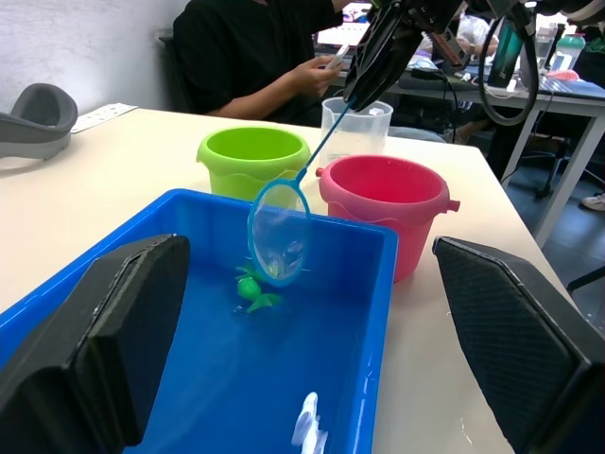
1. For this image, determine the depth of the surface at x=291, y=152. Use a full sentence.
The depth of the surface at x=291, y=152 is 31.9 cm.
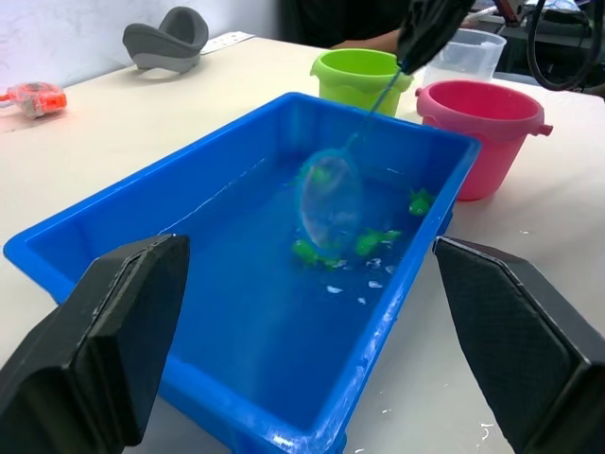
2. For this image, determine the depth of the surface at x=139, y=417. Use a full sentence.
The depth of the surface at x=139, y=417 is 6.4 cm.
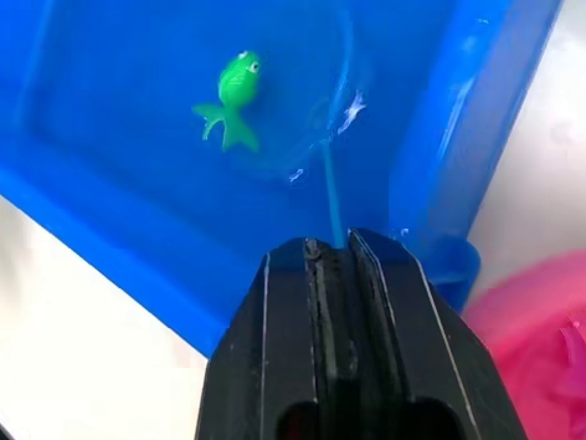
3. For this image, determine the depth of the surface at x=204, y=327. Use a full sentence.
The depth of the surface at x=204, y=327 is 12.6 cm.
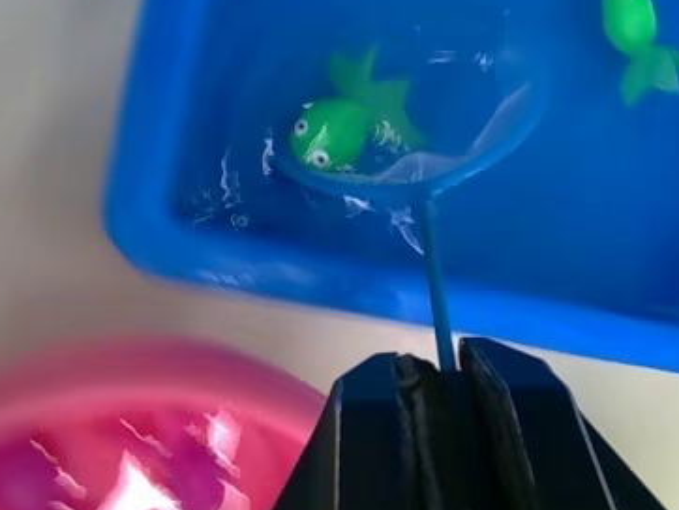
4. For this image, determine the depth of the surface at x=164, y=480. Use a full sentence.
The depth of the surface at x=164, y=480 is 18.3 cm.
